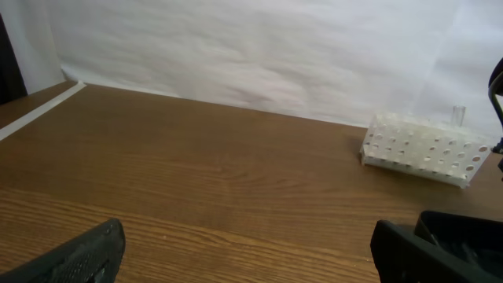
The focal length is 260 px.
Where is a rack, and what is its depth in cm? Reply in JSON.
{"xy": [425, 145], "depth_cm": 42.7}
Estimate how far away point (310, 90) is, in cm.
59.5
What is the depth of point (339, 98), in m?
0.593
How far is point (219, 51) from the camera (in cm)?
58.3
